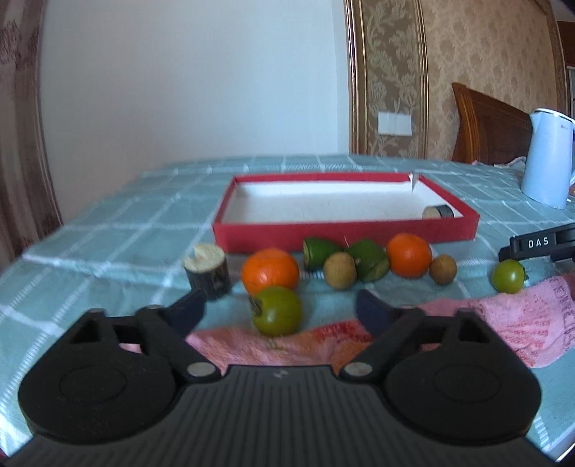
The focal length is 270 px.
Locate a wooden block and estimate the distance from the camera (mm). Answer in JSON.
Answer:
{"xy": [208, 271], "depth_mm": 190}

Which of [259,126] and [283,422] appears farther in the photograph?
[259,126]

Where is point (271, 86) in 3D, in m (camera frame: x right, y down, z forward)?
(-0.033, -0.516, 0.888)

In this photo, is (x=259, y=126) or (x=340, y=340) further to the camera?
(x=259, y=126)

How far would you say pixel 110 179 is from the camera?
866 mm

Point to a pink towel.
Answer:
[503, 319]

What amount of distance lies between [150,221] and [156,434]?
1.206ft

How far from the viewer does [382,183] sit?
431 millimetres

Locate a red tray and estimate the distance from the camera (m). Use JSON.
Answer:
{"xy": [344, 235], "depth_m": 0.252}

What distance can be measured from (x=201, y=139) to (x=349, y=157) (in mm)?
529

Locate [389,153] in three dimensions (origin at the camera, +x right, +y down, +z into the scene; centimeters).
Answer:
(44.6, -30.3, 100.6)

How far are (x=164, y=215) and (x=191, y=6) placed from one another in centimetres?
86.4

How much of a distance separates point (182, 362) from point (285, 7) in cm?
112.0

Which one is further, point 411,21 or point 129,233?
point 411,21

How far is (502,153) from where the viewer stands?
1.09 meters

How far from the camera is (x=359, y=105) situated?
35.10 inches

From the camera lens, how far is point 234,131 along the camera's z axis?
36.28 inches

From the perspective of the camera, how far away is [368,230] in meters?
0.25

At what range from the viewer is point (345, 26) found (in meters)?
0.77

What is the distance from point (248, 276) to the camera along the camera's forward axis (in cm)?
19.1
